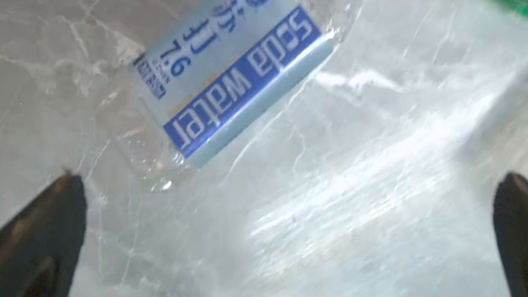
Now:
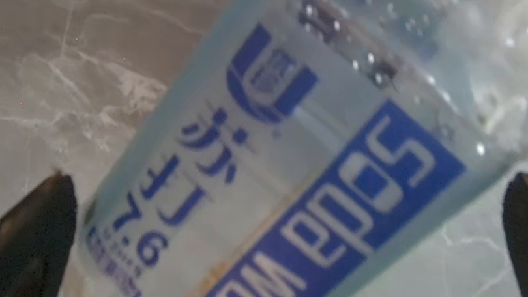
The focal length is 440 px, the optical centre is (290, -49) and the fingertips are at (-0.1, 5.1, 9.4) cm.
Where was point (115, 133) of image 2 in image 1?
[97, 81]
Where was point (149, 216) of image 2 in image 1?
[185, 49]
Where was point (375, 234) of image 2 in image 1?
[285, 60]
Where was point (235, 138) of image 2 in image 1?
[238, 12]
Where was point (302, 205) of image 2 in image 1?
[258, 44]
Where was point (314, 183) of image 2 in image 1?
[265, 34]
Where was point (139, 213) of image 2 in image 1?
[179, 48]
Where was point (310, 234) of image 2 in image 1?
[259, 59]
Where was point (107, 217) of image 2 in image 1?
[156, 54]
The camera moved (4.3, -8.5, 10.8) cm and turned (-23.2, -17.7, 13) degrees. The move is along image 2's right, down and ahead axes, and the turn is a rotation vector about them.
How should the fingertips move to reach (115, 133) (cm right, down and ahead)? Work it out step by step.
Match in image 1: (97, 81)
Lens distortion: small
Corrected for the turn = (97, 81) rotated by (23.2, 17.7, -13) degrees = (260, -83)
Parallax in y = -83 - 133 = -216 px
Pixels from centre = -83 - (-49) = -34 px
Depth = (focal length * move down - pixels from centre * move ahead) / parallax = (440 * (-8.5) - (-34) * 10.8) / (-216) = (-3740 - (-367.2)) / (-216) = -3372.8 / (-216) = 15.6 cm
Right of the camera ≈ -6.2 cm
Down from the camera ≈ 6.1 cm
From the fingertips = (right, down, depth) - fingertips = (-6.2, 6.1, 15.6) - (-0.1, 5.1, 9.4) = (-6.1, 1.0, 6.2) cm
Between the fingers? no
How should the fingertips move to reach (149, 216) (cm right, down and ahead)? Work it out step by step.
Match in image 1: (185, 49)
Lens distortion: small
Corrected for the turn = (185, 49) rotated by (23.2, 17.7, -13) degrees = (328, -127)
Parallax in y = -127 - 216 = -343 px
Pixels from centre = -127 - (-49) = -78 px
Depth = (focal length * move down - pixels from centre * move ahead) / parallax = (440 * (-8.5) - (-78) * 10.8) / (-343) = (-3740 - (-842.4)) / (-343) = -2897.6 / (-343) = 8.4 cm
Right of the camera ≈ -2.7 cm
Down from the camera ≈ 4.8 cm
From the fingertips = (right, down, depth) - fingertips = (-2.7, 4.8, 8.4) - (-0.1, 5.1, 9.4) = (-2.6, -0.3, -1.0) cm
Between the fingers? maybe
